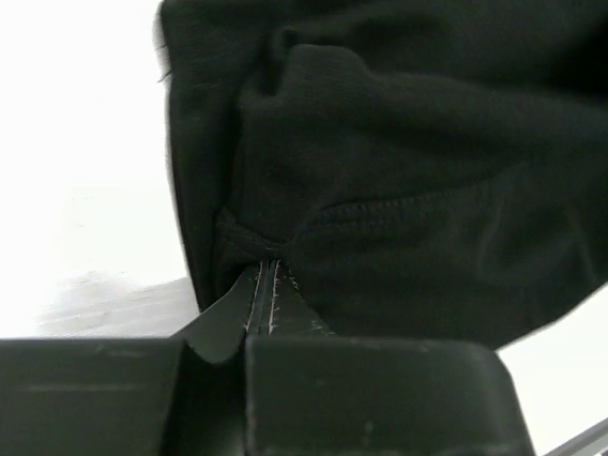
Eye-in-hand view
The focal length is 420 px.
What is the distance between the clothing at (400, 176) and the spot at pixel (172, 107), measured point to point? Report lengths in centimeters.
Approx. 8 centimetres

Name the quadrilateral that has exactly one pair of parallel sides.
A trapezoid (trapezium in British English)

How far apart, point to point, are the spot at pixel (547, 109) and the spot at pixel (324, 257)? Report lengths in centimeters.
Approx. 11 centimetres

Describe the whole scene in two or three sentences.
A piece of dark, nearly black fabric with folds and a stitched seam lies on a bright, pale surface. The dark jaws of a gripper fill the bottom edge of the view, right up against the fabric. A thin dark strip is also partly visible in the lower right corner.

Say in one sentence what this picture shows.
The picture shows a close-up view of a gripper at a dark, folded piece of cloth on a pale surface.

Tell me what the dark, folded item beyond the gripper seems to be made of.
Woven or knitted fabric

